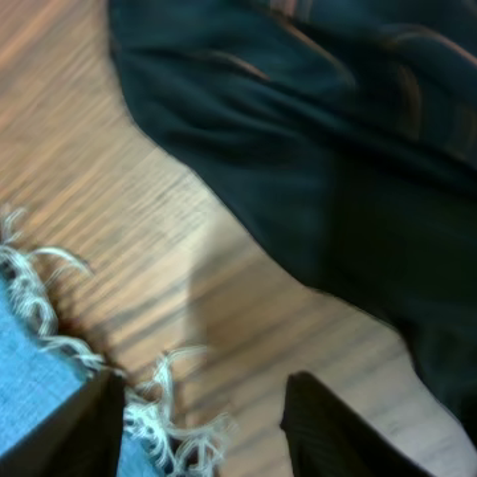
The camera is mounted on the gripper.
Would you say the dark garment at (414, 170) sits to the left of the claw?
Nope

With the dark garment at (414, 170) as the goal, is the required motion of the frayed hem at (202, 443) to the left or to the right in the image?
Right

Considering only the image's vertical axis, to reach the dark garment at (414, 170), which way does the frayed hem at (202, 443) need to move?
Up

